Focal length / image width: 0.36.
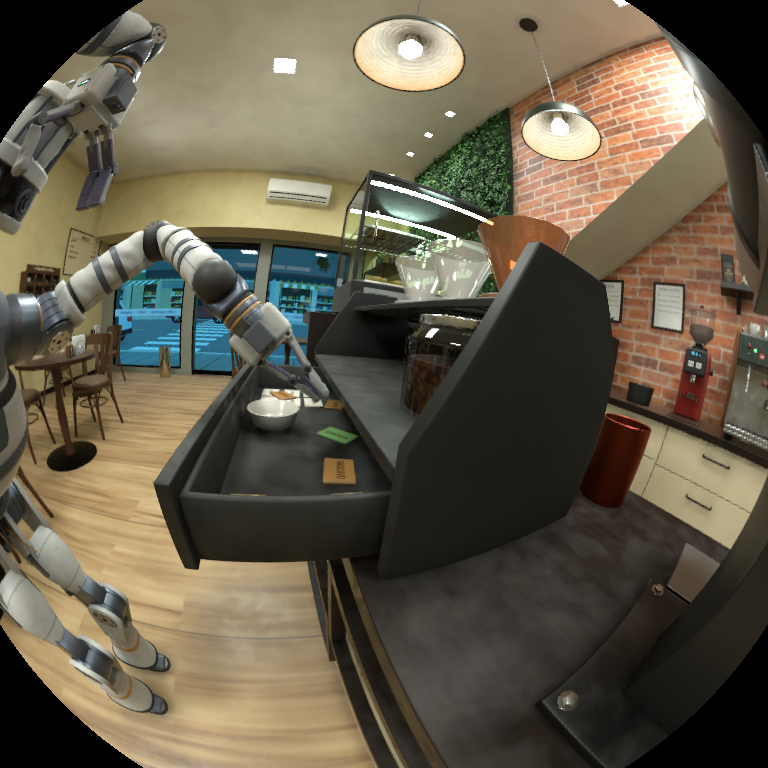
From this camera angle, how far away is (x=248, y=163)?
2.581 meters

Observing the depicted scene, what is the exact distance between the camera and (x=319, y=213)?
3.318 m

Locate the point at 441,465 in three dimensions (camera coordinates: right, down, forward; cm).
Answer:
(3.9, 5.5, 17.6)

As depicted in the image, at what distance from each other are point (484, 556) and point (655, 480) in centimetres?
127.1

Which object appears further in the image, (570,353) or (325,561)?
(325,561)

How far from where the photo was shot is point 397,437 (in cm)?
23.4

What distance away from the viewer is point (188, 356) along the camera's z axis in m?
3.630

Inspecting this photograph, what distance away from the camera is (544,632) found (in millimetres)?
126

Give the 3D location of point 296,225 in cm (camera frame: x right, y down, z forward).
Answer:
(-123.1, -223.0, 326.3)

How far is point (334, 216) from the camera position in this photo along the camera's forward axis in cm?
339.9

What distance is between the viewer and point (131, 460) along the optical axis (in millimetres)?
1299

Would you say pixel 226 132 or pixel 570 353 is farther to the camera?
pixel 226 132

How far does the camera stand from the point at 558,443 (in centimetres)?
22.4

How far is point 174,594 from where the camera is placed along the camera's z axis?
0.606 m

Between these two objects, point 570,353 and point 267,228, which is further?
point 267,228

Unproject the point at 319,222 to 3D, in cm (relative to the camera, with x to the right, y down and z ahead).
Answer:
(-92.0, -230.5, 335.6)

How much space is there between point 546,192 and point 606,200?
0.484 m

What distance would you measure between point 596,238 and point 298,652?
7.910 ft

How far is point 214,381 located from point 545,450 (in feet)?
14.128

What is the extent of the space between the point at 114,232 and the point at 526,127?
5.102 metres

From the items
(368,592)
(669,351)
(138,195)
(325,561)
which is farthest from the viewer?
(138,195)

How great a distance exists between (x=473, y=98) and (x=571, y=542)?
291.2 cm

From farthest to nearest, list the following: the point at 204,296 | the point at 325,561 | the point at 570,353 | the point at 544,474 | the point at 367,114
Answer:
1. the point at 367,114
2. the point at 325,561
3. the point at 204,296
4. the point at 544,474
5. the point at 570,353
